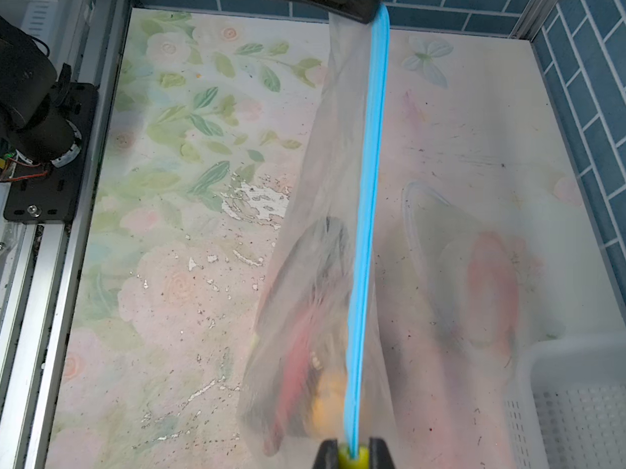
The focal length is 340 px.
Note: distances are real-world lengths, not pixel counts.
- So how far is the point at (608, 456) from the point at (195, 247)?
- About 22.0 inches.
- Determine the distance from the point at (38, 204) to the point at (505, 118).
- About 26.8 inches.
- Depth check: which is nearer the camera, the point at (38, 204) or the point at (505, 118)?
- The point at (38, 204).
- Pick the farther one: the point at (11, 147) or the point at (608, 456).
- The point at (11, 147).
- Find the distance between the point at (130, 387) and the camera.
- About 14.9 inches.
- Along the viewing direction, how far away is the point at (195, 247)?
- About 17.5 inches.
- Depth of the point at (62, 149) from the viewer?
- About 18.1 inches.
